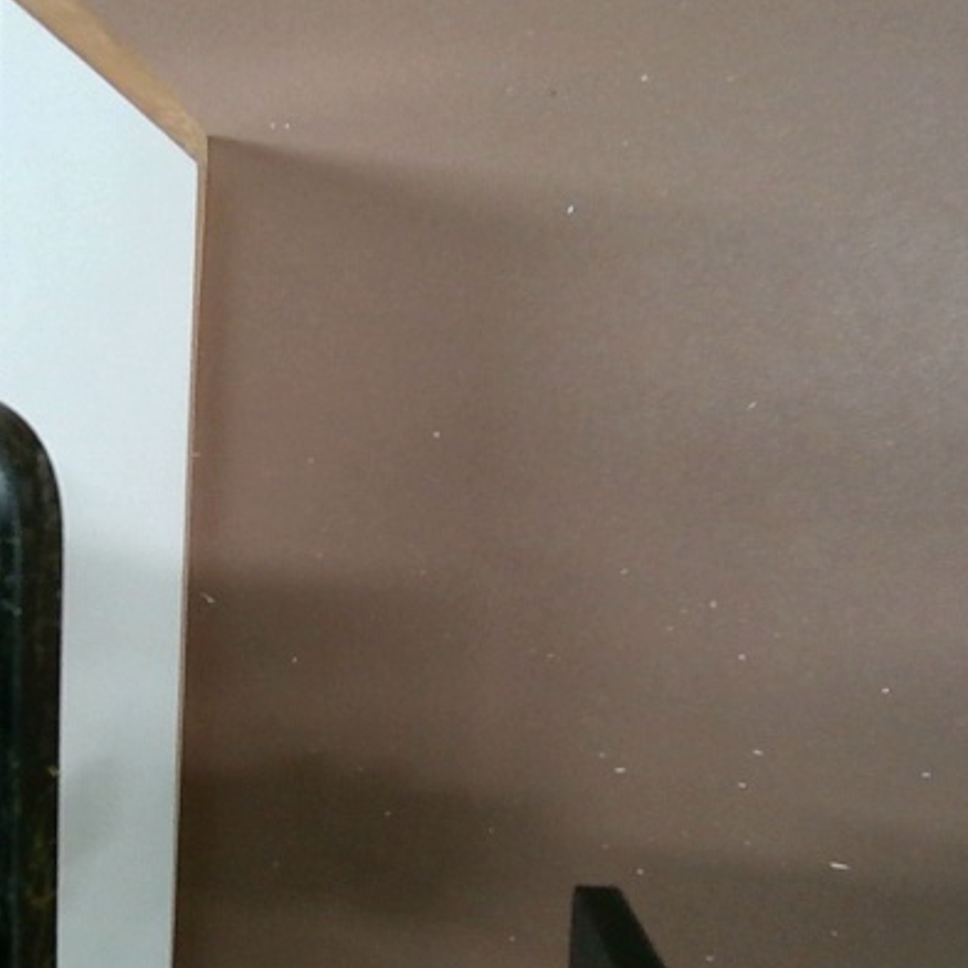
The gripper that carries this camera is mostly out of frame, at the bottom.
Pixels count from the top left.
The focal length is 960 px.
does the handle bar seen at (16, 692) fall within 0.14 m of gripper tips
Yes.
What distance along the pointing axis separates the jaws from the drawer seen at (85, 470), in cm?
6.2 cm.
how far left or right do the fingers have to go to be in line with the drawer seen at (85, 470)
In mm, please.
Left: 51 mm.
